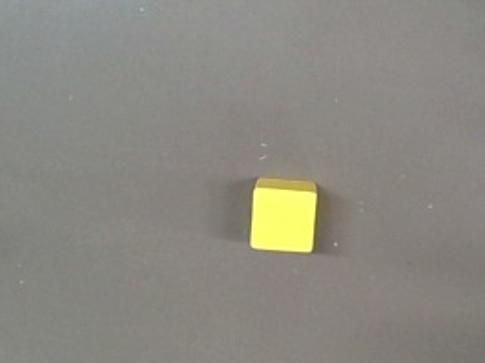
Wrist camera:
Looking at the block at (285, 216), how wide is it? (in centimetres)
About 5.3 centimetres.
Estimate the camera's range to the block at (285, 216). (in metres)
About 0.560 metres.
